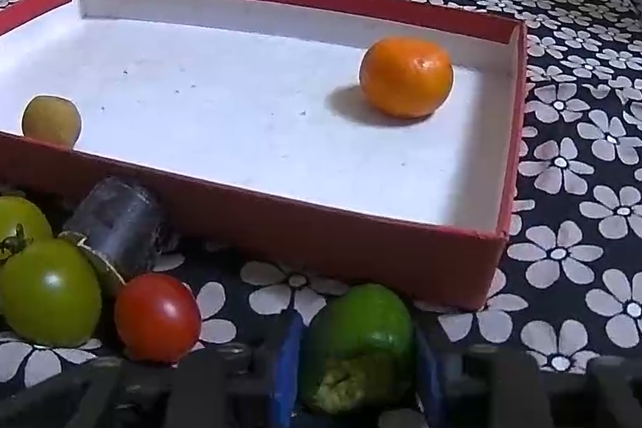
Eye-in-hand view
### Using the red tray located at x=299, y=227 as the origin, is the small tan fruit located at x=51, y=120 up or down along the image's vertical axis?
(1) up (2) down
(1)

### Relative to the orange mandarin located at x=406, y=77, where is the red tray located at x=299, y=227 along the camera's left/right, up/down and forward/back axes?
(1) left 0.041 meters / up 0.062 meters / back 0.082 meters (2) left 0.041 meters / down 0.062 meters / back 0.082 meters (3) right 0.041 meters / down 0.062 meters / back 0.082 meters (4) right 0.041 meters / up 0.062 meters / back 0.082 meters
(2)

### Would a person carrying the green fruit located at x=360, y=350 over to the small tan fruit located at x=51, y=120 have to move it toward the right or the left side of the photo?
(1) left (2) right
(1)

### Would a robot that picked up the orange mandarin located at x=406, y=77 and carried it to the green fruit located at x=360, y=350 need to move it farther from the camera or closer to the camera?
(1) farther (2) closer
(2)

### Hey, quick question: would the orange mandarin located at x=406, y=77 be too wide for the gripper if the fingers open to 0.021 meters?
(1) Yes (2) No
(1)

